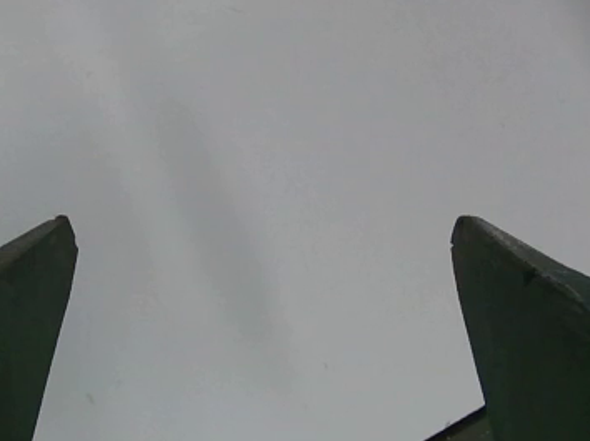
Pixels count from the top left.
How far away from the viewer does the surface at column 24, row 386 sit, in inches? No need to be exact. About 5 inches
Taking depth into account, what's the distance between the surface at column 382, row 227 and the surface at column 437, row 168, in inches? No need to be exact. About 2 inches
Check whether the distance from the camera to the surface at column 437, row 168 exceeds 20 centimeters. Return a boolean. True
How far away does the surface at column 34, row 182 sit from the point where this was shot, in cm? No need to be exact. About 32 centimeters
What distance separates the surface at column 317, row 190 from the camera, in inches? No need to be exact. About 14 inches
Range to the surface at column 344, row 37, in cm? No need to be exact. About 37 centimeters
